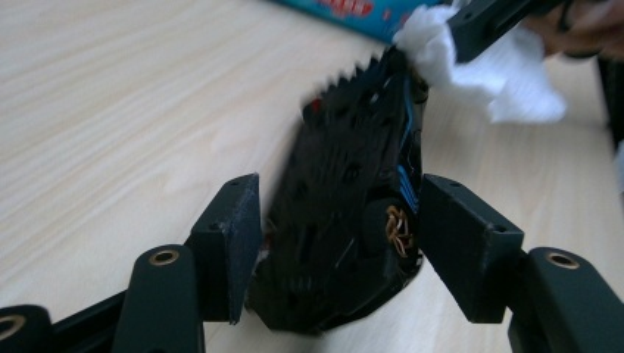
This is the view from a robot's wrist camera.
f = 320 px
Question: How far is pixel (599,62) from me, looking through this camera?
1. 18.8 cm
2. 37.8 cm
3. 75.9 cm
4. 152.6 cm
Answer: 2.

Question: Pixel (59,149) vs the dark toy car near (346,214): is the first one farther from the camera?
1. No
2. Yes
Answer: 2.

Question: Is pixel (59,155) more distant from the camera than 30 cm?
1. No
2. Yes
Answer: 1.

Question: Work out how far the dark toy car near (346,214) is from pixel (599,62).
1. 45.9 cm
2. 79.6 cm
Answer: 1.

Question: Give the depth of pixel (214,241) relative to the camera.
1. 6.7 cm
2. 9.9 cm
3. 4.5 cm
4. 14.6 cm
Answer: 1.

